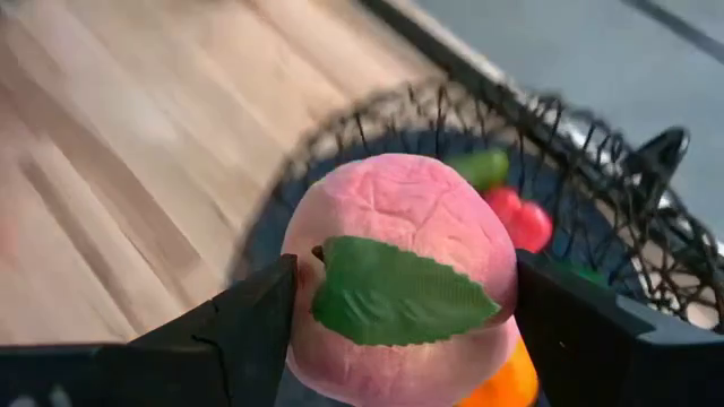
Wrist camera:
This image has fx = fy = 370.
If you measured from the camera, would the spot at x=239, y=319 or the spot at x=611, y=204 be closer?
a) the spot at x=239, y=319
b) the spot at x=611, y=204
a
In the actual world, the spot at x=611, y=204 is how far from the spot at x=108, y=87?
a) 0.289 m
b) 0.537 m
b
Does the gap between the lens and the spot at x=44, y=117 exceed 0.32 m?
a) No
b) Yes
b
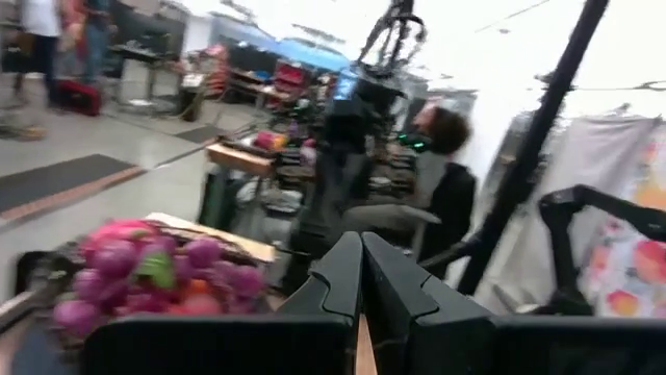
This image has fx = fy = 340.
If you measured from the camera, would the spot at x=514, y=111 or the spot at x=568, y=171 be closer?
a) the spot at x=514, y=111
b) the spot at x=568, y=171
b
In the actual world, the spot at x=561, y=152 is how far from the spot at x=532, y=234?
a) 0.522 m
b) 0.807 m
c) 1.248 m
b
Does the gap between the lens and the spot at x=163, y=235 exceed 0.8 m?
a) Yes
b) No
b
